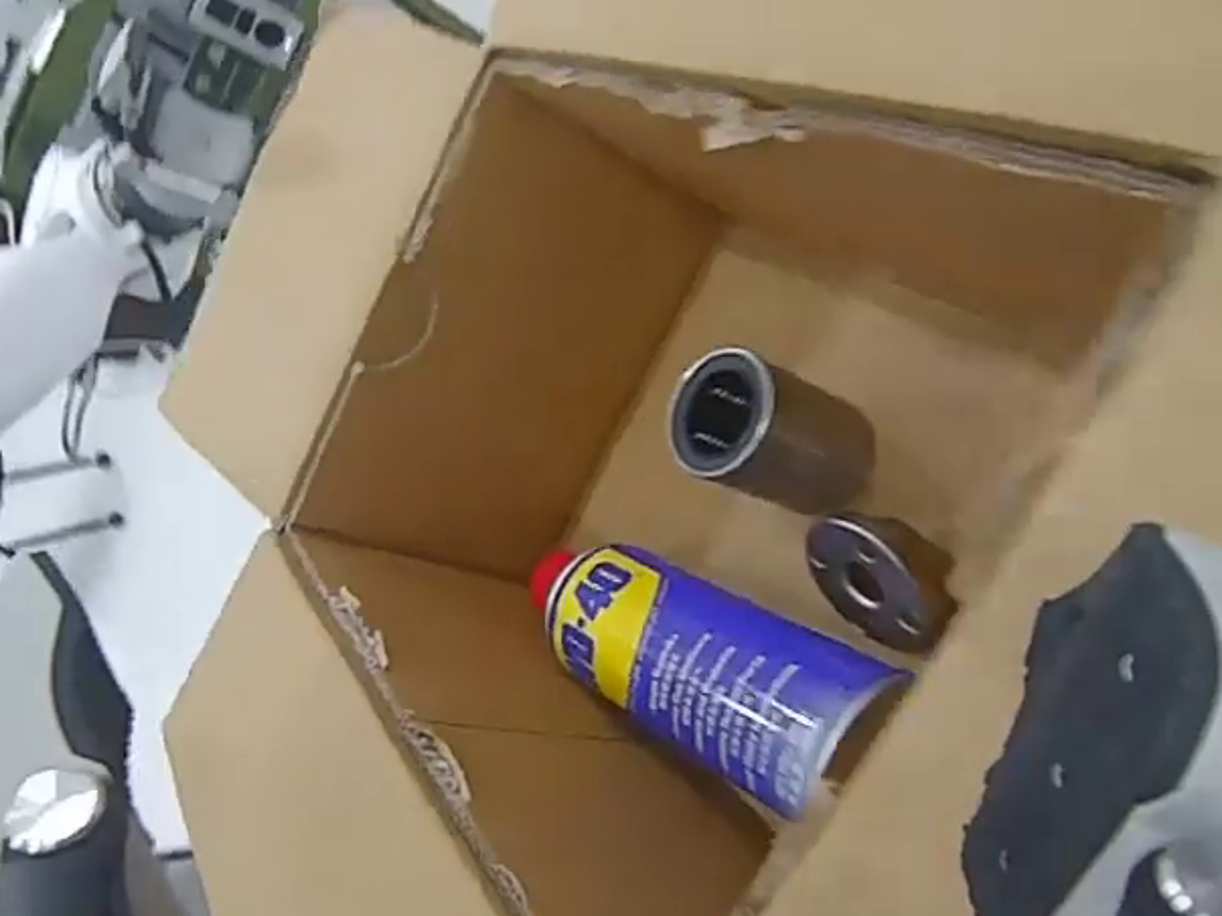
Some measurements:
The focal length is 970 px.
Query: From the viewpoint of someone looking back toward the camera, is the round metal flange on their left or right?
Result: left
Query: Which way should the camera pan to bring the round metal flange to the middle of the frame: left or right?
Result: right
